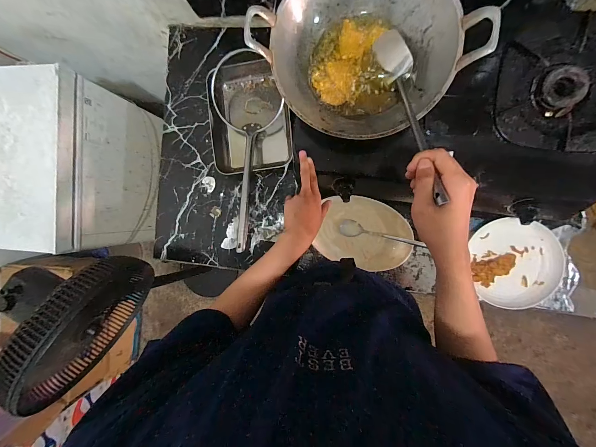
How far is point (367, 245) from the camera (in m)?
0.616
